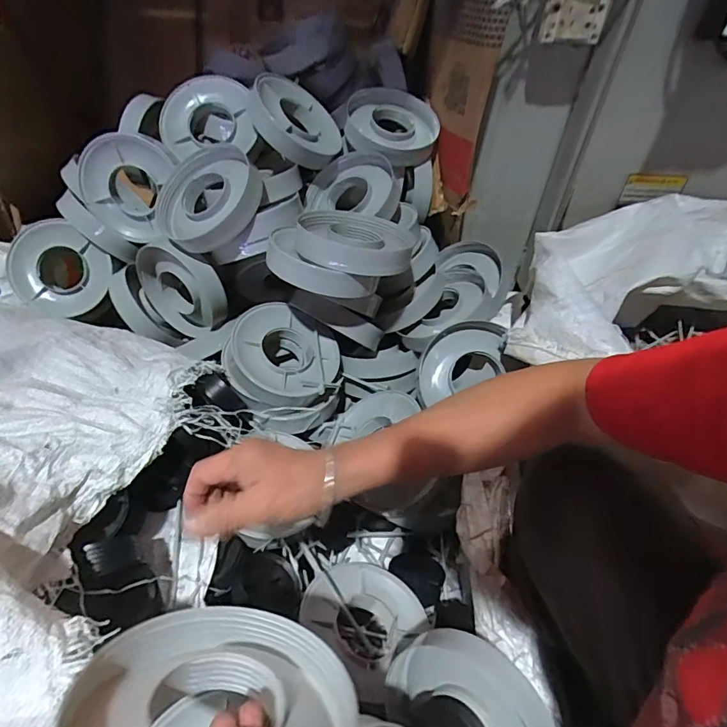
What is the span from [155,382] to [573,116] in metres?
0.783

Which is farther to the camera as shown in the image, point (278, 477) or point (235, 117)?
point (235, 117)

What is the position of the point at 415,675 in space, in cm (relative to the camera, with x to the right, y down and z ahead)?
(4.9, 29.5, 43.4)

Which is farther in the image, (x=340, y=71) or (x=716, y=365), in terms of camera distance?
(x=340, y=71)

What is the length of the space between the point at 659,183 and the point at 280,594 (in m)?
0.852

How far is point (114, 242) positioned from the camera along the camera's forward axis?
0.741 metres

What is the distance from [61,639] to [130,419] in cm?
22.5

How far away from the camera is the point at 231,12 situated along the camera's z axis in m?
1.016

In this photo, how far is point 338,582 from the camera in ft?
1.868

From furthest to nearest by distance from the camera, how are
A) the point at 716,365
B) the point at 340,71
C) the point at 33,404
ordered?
1. the point at 340,71
2. the point at 33,404
3. the point at 716,365

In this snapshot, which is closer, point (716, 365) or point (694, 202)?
point (716, 365)

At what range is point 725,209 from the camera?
71.3cm

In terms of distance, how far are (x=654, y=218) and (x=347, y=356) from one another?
492 mm

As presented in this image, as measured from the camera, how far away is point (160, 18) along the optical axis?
103.6 cm

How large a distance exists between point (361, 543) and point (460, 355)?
1.003 feet

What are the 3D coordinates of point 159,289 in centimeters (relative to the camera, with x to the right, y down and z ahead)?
(-33.6, -12.2, 75.5)

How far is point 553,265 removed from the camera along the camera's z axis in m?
0.567

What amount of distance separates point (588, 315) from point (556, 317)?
35mm

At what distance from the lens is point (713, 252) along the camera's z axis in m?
0.731

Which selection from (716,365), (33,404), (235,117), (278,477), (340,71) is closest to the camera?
(716,365)

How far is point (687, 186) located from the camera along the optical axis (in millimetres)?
767

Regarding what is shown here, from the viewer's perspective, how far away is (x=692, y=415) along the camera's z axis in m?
0.268

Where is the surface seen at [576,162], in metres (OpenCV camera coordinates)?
(0.374, -0.353, 0.807)
